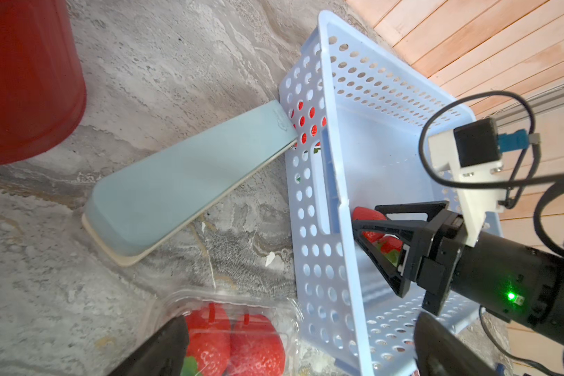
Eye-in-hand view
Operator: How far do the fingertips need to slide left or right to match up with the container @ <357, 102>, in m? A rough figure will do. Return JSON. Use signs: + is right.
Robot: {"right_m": 0.07}
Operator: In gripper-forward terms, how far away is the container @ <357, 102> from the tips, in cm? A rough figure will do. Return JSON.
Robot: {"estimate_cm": 24}
